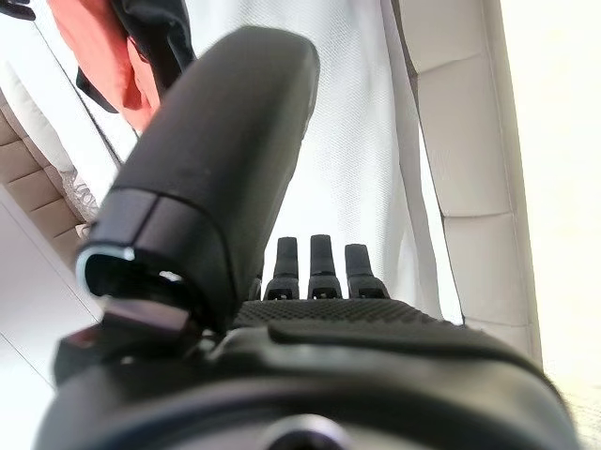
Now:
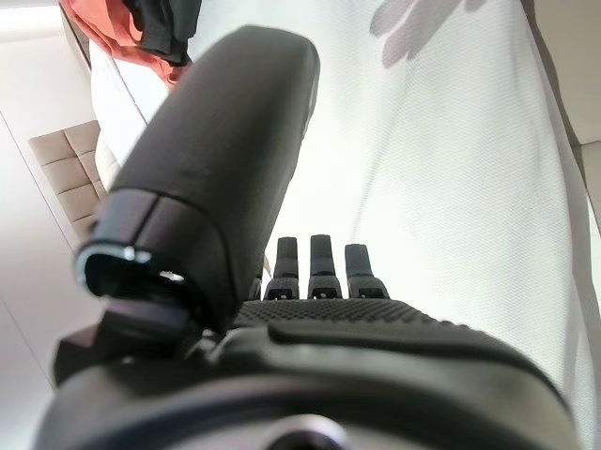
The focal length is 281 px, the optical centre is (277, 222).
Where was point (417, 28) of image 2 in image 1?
out of view
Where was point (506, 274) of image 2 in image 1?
[338, 184]
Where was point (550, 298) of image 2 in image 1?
[370, 203]
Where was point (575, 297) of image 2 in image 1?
[391, 203]
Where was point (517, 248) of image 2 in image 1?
[346, 163]
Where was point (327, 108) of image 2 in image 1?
[197, 27]
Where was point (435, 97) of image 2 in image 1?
[282, 23]
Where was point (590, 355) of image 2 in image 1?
[406, 248]
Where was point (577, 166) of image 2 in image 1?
[408, 97]
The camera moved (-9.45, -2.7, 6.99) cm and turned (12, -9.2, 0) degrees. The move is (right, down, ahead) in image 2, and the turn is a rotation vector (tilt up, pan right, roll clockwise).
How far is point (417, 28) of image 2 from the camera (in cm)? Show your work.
Same point in image 1: out of view, so can't triangulate
Depth by eye ≈ 27.1 cm
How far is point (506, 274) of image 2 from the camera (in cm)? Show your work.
Same point in image 1: (338, 184)
Lens distortion: small
Without the rotation = (338, 184) rotated by (-12, 9.2, 0) degrees = (387, 243)
Parallax in x = 387 - 506 = -119 px
Pixels from centre = 387 - 277 = 110 px
Depth = (focal length · move right - pixels from centre · move ahead) / parallax = (281 · (-9.45) - 110 · 6.99) / (-119) = (-2655.45 - 768.9) / (-119) = -3424.35 / (-119) = 28.8 cm
